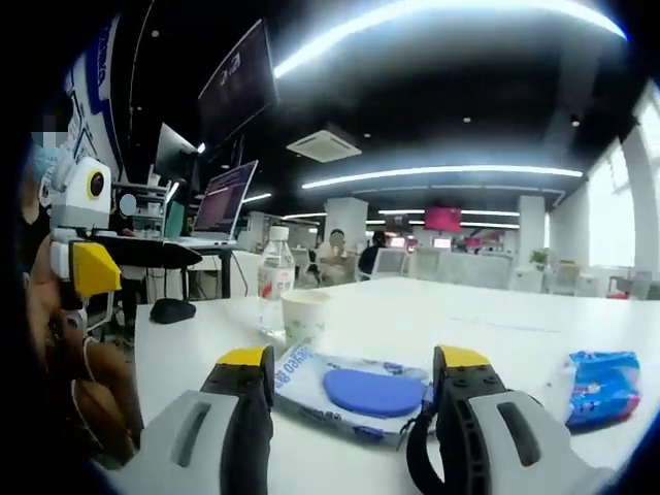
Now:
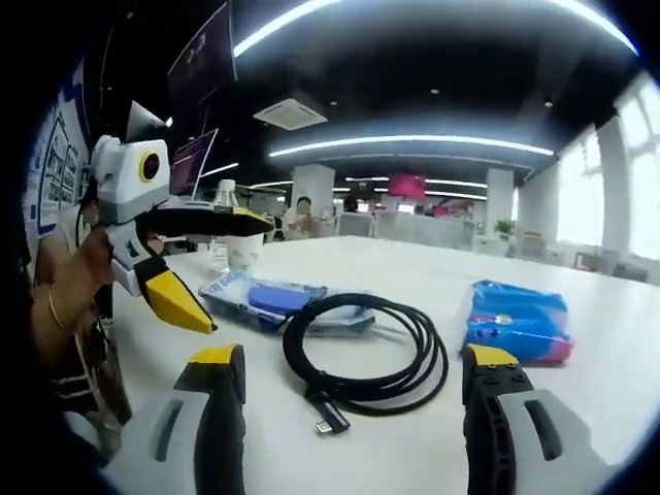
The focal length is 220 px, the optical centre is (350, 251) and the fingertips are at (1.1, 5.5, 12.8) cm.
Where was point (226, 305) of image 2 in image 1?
[300, 408]
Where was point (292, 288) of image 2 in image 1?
[370, 368]
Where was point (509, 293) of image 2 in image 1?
[599, 360]
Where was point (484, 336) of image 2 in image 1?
[584, 411]
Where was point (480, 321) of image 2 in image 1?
[578, 395]
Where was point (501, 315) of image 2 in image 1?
[592, 383]
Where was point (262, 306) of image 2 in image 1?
[350, 409]
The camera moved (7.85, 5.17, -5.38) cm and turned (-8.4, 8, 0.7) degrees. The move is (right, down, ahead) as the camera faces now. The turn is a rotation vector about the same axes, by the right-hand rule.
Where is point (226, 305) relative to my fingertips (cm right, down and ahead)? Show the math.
Match in image 1: (300, 408)
Lens distortion: too large to triangulate
Estimated depth ≈ 21.1 cm
Right of the camera ≈ -13.9 cm
Down from the camera ≈ 6.0 cm
From the fingertips = (right, down, depth) - fingertips = (-13.9, 6.0, 21.1) - (1.1, 5.5, 12.8) = (-15.0, 0.5, 8.3) cm
If I closed now, would that point be between the fingertips? no
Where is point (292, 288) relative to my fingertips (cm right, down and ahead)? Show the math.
Match in image 1: (370, 368)
Lens distortion: too large to triangulate
Estimated depth ≈ 30.5 cm
Right of the camera ≈ -8.4 cm
Down from the camera ≈ 5.3 cm
From the fingertips = (right, down, depth) - fingertips = (-8.4, 5.3, 30.5) - (1.1, 5.5, 12.8) = (-9.5, -0.2, 17.7) cm
If I closed now, would that point be between the fingertips? no
